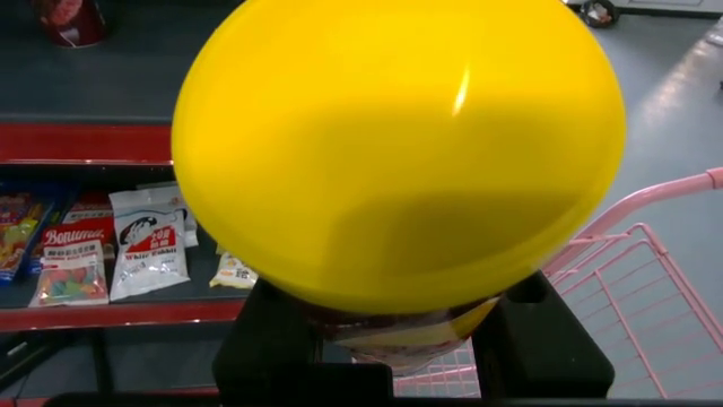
Operator: Which is the more faraway one, the spot at 62,183 or the spot at 686,45?
Robot: the spot at 686,45
Operator: How far away does the spot at 127,63 sit from the point where this was shot, in millimetres? No need to be exact.
Robot: 442 mm
Operator: For this photo, is the spot at 652,139 or the spot at 96,129 closer to the camera?
Robot: the spot at 96,129
Operator: What's the range from the camera to the spot at 164,277, in millimetres? No need to be exact.
Robot: 700 mm
